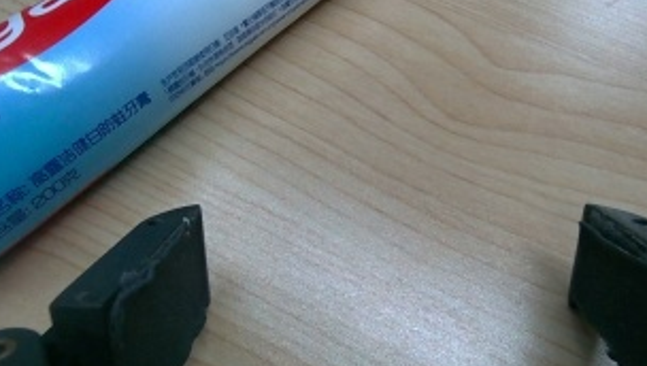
is pixel (118, 296) more distant from the lens than pixel (22, 179) Answer: No
is pixel (407, 147) more distant from the lens than the toothpaste tube located at (58, 86) Answer: Yes
Tell me how far into the scene pixel (218, 241) sits, measured from the camera. Measure in inches. Round it. Leave out the unit. Answer: 4
Tell me the distance from the camera to pixel (135, 152). Measure in inches. Round it. Leave out the unit. Answer: 5
How far off is pixel (407, 147) from the toothpaste tube located at (58, 86)? Measure in inches. Round it. Leave out the unit. Answer: 3
What is the distance between the camera and pixel (430, 179)? Measure in inches. Round it. Leave out the unit. Answer: 5
